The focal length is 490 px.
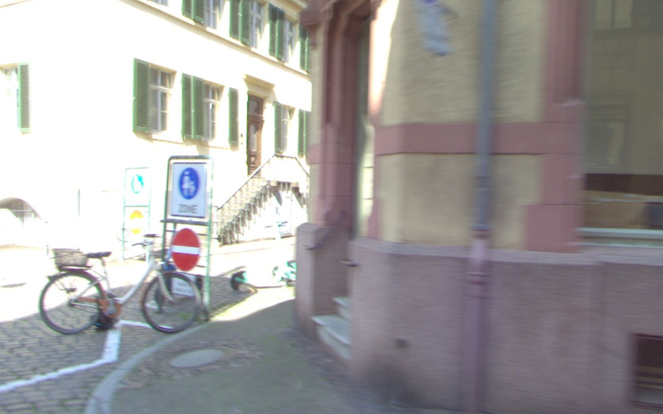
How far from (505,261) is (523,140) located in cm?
79

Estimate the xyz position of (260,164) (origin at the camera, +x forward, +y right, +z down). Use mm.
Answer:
(18439, -2631, -1508)

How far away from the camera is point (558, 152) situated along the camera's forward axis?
309cm

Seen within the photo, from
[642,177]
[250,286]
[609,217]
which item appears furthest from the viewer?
[250,286]

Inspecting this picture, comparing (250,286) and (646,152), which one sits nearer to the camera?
(646,152)

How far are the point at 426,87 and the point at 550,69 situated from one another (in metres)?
0.82

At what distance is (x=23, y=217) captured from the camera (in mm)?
15139

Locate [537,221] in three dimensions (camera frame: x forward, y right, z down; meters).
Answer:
(3.15, 1.38, 0.09)

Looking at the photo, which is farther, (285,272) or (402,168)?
(285,272)

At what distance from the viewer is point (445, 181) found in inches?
131

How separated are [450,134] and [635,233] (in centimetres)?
145

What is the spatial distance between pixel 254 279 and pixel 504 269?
627cm

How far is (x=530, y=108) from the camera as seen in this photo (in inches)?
125

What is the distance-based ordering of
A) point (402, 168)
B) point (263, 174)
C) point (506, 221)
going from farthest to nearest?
point (263, 174) → point (402, 168) → point (506, 221)

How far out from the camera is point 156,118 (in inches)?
582

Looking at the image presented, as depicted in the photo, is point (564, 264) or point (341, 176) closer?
point (564, 264)

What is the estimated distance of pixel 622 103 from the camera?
6978 millimetres

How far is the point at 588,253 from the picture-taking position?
302 cm

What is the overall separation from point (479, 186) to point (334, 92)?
91.0 inches

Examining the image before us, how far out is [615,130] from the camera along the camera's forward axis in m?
7.02

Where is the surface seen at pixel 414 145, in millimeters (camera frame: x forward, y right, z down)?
(3405, 593, -421)

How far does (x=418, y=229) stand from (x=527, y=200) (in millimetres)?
764

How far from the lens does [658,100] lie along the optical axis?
22.3 ft
